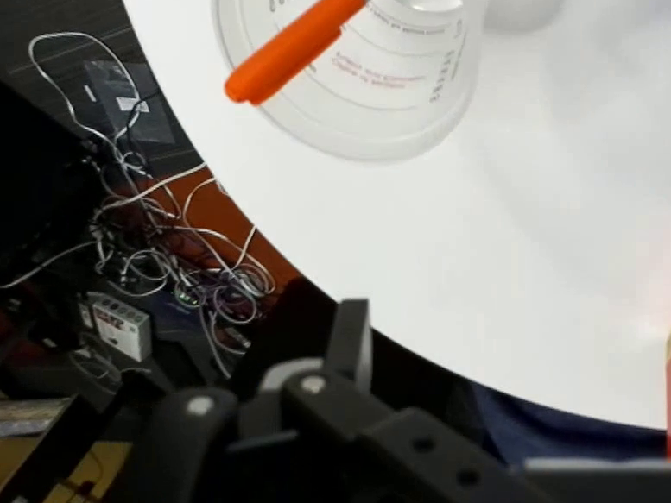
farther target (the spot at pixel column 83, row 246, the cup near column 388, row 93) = spot at pixel column 83, row 246
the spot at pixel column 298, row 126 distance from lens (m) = 0.255
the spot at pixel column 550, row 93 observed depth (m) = 0.307
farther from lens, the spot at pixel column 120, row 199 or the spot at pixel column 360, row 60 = spot at pixel column 120, row 199
